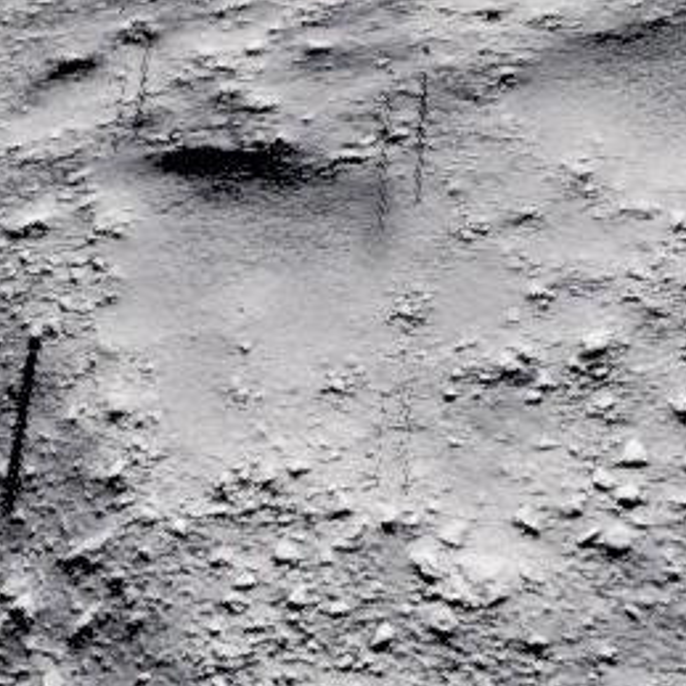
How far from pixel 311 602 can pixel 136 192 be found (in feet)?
6.63

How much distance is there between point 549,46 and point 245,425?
212 cm

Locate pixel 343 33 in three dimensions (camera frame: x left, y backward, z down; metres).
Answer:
(0.01, -4.06, -1.46)

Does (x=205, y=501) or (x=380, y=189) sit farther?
(x=380, y=189)

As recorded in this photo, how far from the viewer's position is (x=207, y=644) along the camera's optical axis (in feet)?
8.21

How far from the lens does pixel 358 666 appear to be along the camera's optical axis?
2402 millimetres

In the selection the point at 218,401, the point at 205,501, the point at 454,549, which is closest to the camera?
the point at 454,549

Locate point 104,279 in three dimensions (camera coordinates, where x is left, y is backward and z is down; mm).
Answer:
(978, -3412, -254)

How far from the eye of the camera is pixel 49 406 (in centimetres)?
314

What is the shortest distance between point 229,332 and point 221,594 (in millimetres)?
996

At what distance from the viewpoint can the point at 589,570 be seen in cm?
245

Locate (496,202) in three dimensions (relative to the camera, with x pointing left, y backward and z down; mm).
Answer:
(-575, -3278, -530)

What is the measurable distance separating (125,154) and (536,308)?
202 centimetres

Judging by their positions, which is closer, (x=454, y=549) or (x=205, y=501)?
(x=454, y=549)

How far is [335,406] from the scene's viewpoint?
2.90 metres

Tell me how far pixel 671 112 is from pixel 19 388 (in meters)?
2.75

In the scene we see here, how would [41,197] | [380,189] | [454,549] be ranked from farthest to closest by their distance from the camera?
[41,197] > [380,189] > [454,549]

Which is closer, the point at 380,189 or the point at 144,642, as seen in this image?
the point at 144,642

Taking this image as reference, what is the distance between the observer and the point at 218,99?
3.96m

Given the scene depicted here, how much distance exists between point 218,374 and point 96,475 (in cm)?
55

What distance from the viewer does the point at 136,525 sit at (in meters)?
2.77

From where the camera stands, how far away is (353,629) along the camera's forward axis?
2.46m

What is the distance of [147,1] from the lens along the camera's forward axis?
15.1ft
